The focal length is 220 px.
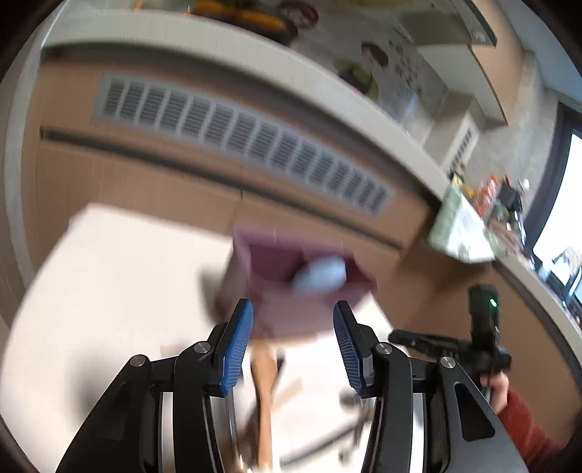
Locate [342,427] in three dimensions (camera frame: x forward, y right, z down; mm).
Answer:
(187, 57, 206)

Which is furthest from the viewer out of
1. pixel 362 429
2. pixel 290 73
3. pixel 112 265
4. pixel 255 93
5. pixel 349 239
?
pixel 349 239

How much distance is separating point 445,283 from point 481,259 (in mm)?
220

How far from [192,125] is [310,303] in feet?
0.96

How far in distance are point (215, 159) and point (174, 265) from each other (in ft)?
0.56

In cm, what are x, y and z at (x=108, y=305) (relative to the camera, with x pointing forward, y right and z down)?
(17.6, -19.9, 6.5)

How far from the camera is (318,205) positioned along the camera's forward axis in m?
0.41

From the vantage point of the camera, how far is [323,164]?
1.209ft

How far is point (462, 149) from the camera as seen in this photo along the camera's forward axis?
0.87 meters

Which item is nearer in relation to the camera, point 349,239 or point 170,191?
point 170,191

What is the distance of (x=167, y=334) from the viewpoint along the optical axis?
19.6 centimetres

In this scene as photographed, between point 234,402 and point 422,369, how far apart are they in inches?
7.11

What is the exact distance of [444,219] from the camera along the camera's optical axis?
18.52 inches

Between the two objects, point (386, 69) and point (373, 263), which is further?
point (386, 69)

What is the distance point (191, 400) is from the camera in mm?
50

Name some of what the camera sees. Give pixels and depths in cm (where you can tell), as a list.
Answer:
- wooden utensil (264,386): 19.6 cm
- purple box (291,280)
- vent grille (240,142): 31.0 cm
- pale blue utensil (320,277): 23.9 cm

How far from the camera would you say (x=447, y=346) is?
20.4 cm

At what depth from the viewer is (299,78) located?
0.25m
